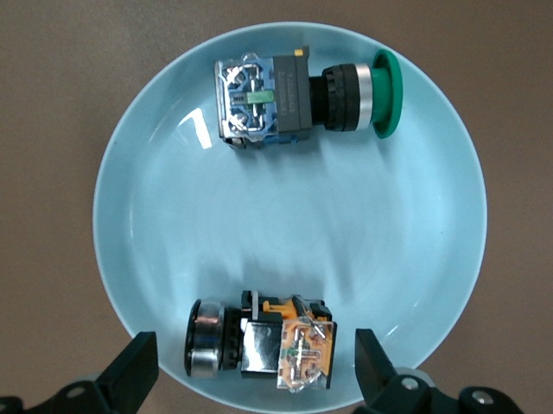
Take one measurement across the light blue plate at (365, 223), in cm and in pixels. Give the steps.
Real size ≈ 18.3 cm
Edges: (119, 318), (458, 115)
Apparent size = sqrt((458 - 119)^2 + (318 - 115)^2) = 395 px
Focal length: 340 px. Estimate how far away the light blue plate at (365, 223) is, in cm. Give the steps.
Distance from the camera = focal length * real size / apparent size = 340 * 18.3 / 395 = 15.8 cm
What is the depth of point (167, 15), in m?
0.163
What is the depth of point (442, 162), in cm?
16.9
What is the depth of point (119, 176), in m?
0.154
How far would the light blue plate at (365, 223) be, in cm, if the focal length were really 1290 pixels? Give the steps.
Distance from the camera = focal length * real size / apparent size = 1290 * 18.3 / 395 = 59.8 cm
